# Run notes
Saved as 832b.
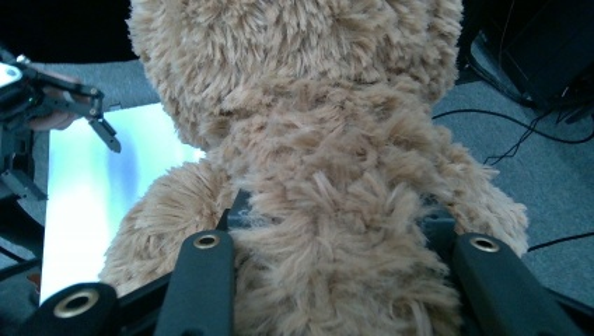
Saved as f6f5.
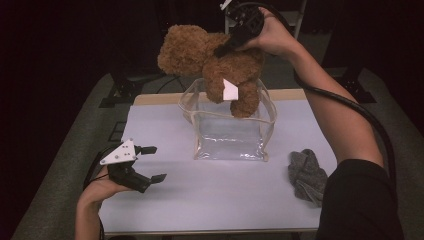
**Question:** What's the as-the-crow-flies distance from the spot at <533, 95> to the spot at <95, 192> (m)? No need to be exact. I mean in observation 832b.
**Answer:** 1.7

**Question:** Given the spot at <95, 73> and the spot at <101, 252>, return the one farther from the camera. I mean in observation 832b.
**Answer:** spot at <95, 73>

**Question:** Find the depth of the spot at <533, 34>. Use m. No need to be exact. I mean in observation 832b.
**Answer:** 1.3

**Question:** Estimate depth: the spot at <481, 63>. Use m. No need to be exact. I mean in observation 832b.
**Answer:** 1.5

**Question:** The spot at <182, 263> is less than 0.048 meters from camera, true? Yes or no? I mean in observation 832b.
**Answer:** no

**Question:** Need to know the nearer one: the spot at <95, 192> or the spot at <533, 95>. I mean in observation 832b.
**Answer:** spot at <95, 192>

